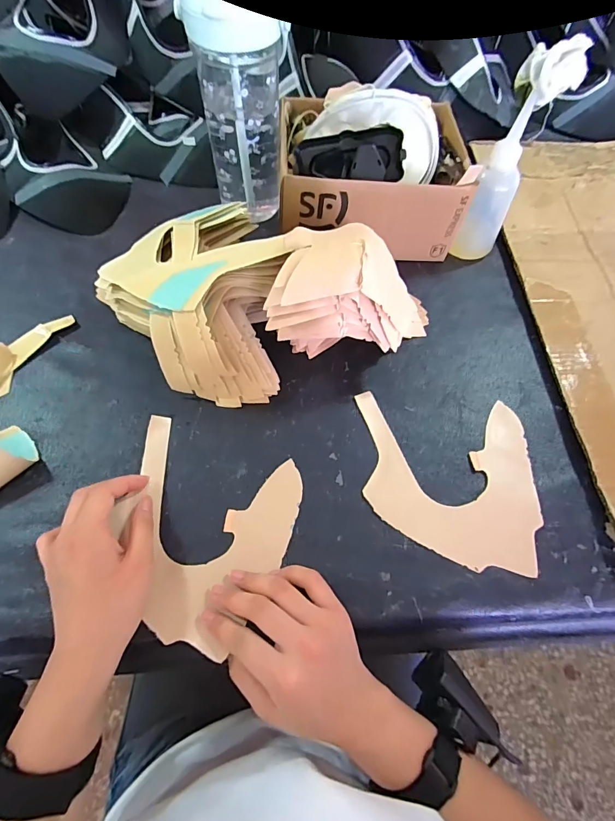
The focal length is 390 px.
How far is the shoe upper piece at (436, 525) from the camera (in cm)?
36.2
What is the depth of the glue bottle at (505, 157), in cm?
41.3
